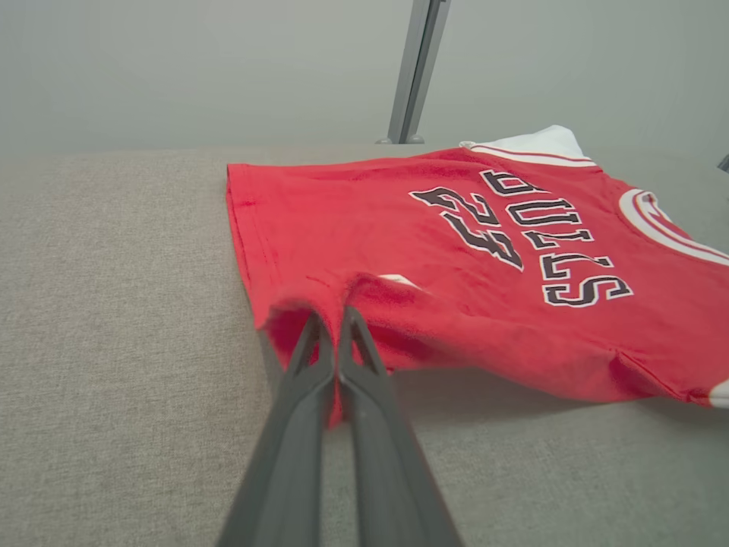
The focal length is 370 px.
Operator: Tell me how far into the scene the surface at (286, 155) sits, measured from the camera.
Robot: Its depth is about 38 centimetres.
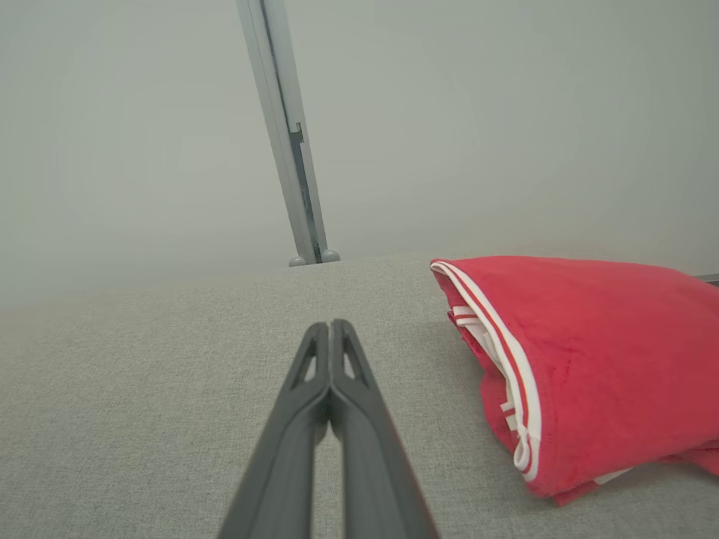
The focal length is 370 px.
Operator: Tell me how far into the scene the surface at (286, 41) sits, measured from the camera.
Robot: Its depth is about 62 centimetres.
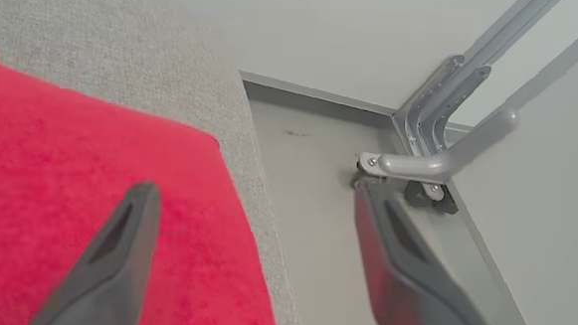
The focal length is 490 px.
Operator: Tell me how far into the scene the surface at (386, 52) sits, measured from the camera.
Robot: Its depth is about 81 centimetres.
